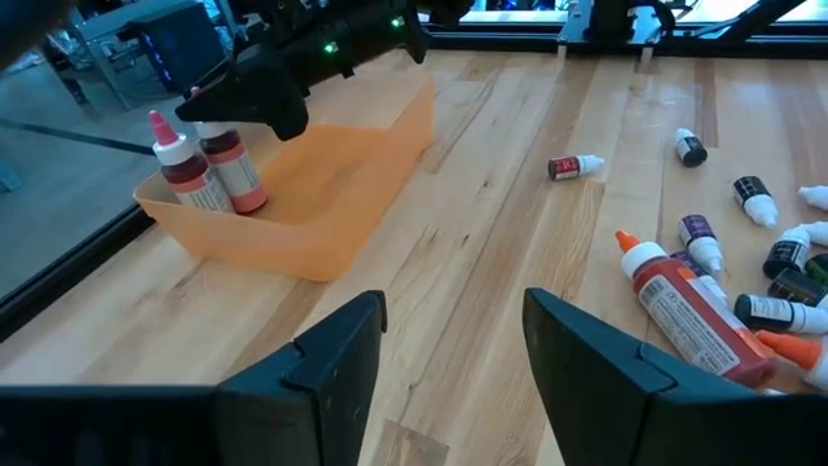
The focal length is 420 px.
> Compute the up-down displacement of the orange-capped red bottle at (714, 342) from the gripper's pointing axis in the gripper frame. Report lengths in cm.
down 7.0cm
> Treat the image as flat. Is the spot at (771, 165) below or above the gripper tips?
above
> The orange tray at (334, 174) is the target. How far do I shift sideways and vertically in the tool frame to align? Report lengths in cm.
left 9.7cm / down 3.2cm
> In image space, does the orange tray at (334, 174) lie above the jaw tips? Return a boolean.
true
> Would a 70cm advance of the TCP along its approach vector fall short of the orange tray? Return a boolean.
false
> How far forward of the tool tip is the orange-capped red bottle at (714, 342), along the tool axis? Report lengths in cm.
8.9cm
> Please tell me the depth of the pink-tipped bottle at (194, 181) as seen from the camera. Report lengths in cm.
34.0cm
